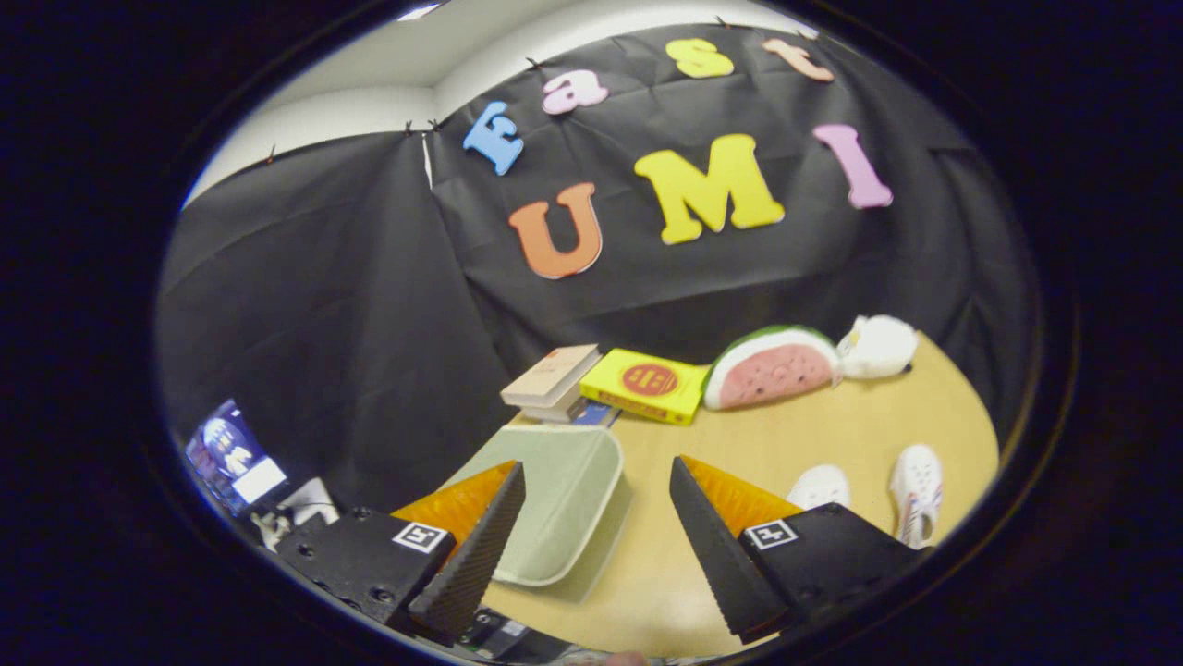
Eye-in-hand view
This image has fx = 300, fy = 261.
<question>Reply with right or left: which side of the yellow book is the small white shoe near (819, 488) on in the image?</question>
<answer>right</answer>
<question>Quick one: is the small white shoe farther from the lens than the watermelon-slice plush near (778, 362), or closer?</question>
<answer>closer</answer>
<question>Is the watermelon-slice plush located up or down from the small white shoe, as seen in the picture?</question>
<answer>up</answer>
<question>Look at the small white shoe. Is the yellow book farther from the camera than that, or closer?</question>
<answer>farther</answer>
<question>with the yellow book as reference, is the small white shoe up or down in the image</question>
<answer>down</answer>
